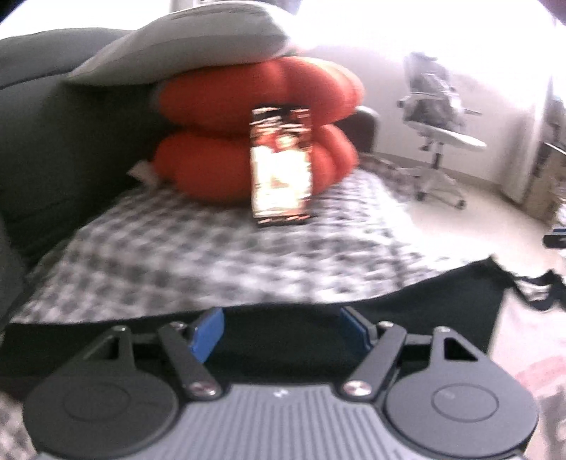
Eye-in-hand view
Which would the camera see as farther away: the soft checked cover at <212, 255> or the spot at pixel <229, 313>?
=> the soft checked cover at <212, 255>
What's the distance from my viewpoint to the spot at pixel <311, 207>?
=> around 39.4cm
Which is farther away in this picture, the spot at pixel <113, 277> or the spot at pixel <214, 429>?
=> the spot at pixel <113, 277>
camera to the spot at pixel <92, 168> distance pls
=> around 33.8cm
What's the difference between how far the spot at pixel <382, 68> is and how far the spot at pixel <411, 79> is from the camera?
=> around 31.4cm
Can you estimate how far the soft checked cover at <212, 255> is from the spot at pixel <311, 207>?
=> around 17.8cm
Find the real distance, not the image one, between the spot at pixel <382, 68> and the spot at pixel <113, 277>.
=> around 221.3cm
